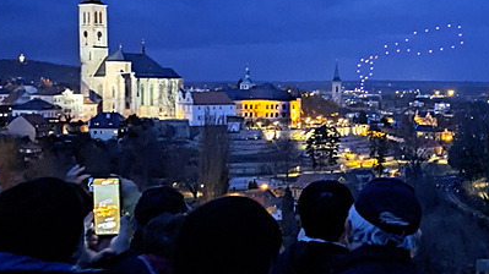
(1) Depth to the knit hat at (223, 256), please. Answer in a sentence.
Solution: I'd estimate 2.03 m.
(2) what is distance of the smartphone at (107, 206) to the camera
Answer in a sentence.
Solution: The smartphone at (107, 206) sits about 2.30 m away.
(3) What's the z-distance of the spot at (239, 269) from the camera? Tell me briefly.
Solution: Depth: 2.03 m.
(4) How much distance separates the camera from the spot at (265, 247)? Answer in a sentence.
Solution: Its depth is about 2.03 m.
